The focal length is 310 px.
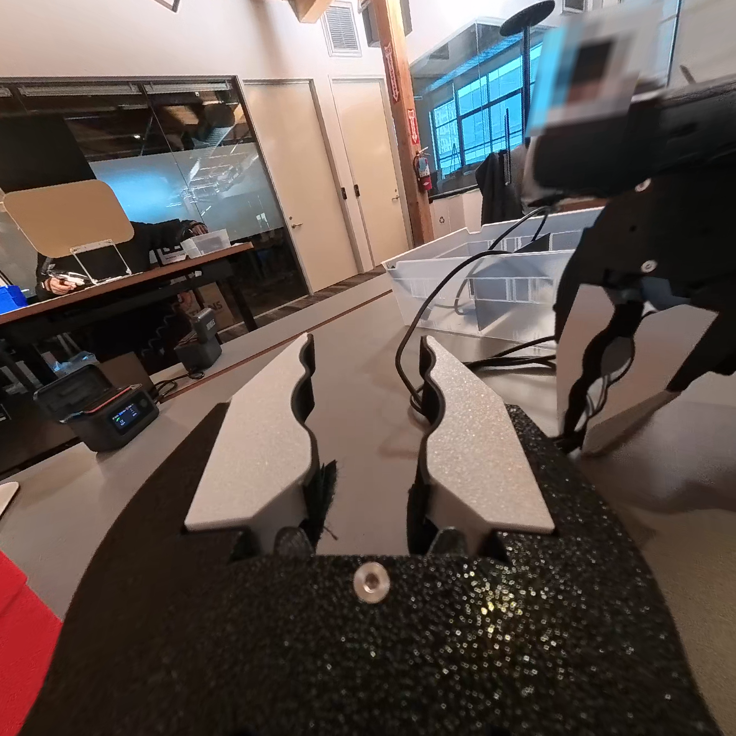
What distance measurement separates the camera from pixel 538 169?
117 mm

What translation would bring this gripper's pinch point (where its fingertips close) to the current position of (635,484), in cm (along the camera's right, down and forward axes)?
(15.5, 8.3, 2.7)

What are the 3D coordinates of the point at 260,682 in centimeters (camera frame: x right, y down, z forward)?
(-1.4, 4.1, 4.0)

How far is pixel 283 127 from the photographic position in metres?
3.714

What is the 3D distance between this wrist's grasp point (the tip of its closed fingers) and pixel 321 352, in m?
0.334

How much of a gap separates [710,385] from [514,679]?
0.991 ft

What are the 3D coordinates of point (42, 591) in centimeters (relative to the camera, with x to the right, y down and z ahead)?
(-22.7, 15.6, 21.5)

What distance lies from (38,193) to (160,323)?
2.016 feet

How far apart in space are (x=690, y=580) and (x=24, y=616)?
0.317 meters

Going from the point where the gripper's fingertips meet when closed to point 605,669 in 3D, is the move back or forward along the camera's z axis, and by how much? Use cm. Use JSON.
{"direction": "back", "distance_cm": 11.1}

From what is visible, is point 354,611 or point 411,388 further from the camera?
point 411,388

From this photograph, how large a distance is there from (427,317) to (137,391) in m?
0.395

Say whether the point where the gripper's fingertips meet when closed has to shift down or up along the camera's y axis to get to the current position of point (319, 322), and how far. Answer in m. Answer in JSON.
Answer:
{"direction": "up", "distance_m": 0.076}

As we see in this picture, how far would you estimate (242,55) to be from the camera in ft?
10.741

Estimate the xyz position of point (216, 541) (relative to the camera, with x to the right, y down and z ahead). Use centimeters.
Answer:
(-2.9, 3.3, 5.9)

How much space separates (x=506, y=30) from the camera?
2.635 m

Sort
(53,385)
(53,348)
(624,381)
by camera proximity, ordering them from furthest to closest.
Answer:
(53,348)
(53,385)
(624,381)

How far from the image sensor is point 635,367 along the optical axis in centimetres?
16.4

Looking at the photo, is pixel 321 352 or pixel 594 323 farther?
pixel 321 352

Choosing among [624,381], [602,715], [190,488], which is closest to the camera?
[602,715]

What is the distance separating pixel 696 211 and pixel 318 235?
4596 millimetres

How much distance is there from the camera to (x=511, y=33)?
8.815 ft

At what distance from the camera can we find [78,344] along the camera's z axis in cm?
302.2

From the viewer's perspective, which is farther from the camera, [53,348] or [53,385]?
[53,348]

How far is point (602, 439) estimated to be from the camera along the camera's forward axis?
0.186 meters

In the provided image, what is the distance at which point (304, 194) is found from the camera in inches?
159.26

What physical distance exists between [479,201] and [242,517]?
5044mm
